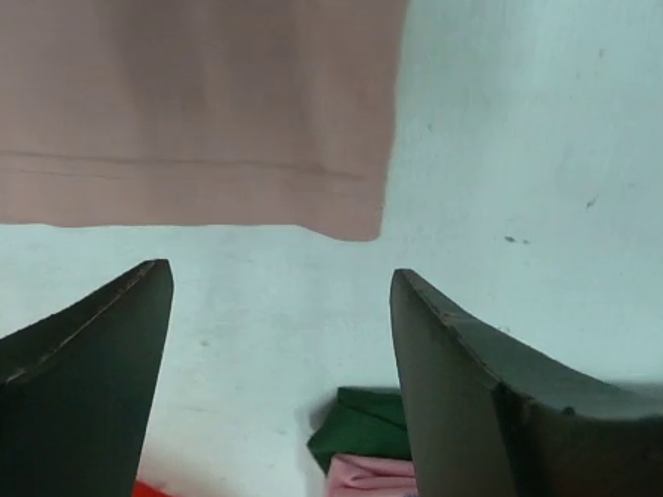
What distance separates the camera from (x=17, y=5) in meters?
0.160

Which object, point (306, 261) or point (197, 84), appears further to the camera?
point (306, 261)

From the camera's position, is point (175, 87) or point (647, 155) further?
point (647, 155)

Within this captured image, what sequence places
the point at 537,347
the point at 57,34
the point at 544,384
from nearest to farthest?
the point at 544,384, the point at 57,34, the point at 537,347

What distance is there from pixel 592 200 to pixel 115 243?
0.588 ft

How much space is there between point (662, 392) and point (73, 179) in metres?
0.288

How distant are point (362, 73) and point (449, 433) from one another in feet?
0.400

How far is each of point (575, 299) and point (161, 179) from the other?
17.7 centimetres

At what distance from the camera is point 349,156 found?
0.202 metres

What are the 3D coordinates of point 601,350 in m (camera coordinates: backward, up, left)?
(-0.276, -0.046, -0.123)

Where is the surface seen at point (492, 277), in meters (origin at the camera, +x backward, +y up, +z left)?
(-0.242, -0.011, -0.065)

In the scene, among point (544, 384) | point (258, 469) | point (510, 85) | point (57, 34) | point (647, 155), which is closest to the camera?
point (544, 384)

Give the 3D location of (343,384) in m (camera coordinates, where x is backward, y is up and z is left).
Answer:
(-0.280, -0.064, -0.005)

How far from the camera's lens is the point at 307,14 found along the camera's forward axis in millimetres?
169

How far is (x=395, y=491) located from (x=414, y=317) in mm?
184

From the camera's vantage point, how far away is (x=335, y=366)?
10.71 inches

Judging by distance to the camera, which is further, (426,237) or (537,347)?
(537,347)

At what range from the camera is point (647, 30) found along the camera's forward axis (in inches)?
7.11

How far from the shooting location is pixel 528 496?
0.063 metres

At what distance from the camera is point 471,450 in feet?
0.272

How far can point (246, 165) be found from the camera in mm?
201

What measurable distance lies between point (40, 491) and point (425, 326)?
2.67 inches

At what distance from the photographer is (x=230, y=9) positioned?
166 millimetres
